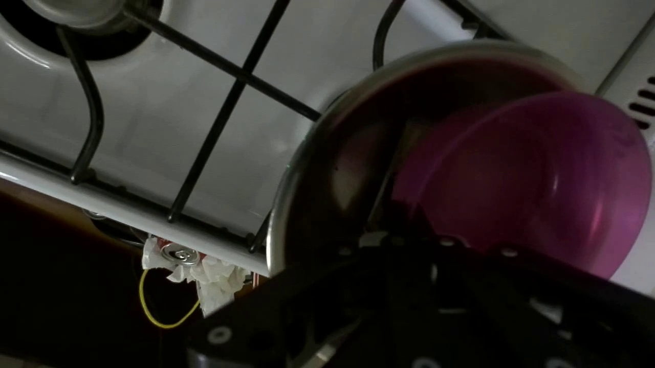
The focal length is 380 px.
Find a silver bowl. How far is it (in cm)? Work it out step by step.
Pixel: (464, 74)
Opposite edges: (270, 219), (525, 46)
Apparent size = sqrt((525 - 270)^2 + (219 - 46)^2) = 308 px
True size ≈ 12.4 cm
Depth = focal length * true size / apparent size = 380 * 12.4 / 308 = 15.3 cm
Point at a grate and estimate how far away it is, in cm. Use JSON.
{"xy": [80, 174], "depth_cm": 22.4}
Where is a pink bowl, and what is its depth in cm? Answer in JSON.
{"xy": [524, 174], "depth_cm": 19.5}
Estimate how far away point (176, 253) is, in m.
0.528
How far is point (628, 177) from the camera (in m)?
0.170
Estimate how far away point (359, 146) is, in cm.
18.4
